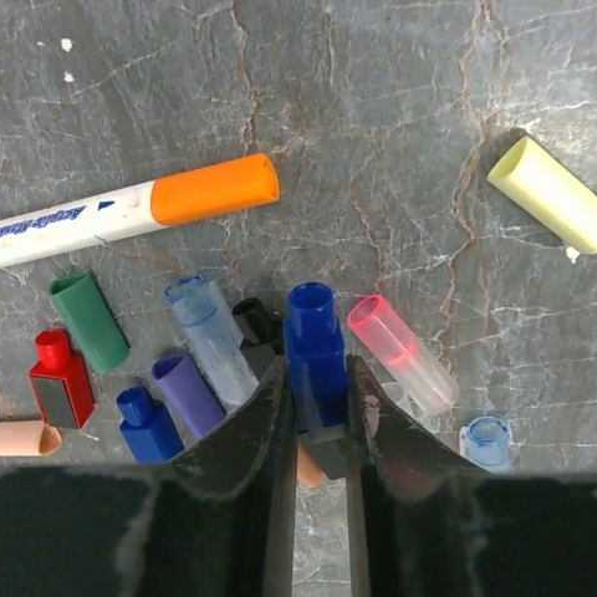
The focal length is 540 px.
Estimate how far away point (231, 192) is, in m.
0.13
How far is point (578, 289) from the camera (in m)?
0.14
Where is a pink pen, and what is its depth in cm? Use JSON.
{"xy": [377, 326], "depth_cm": 14.4}
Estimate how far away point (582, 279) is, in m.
0.14
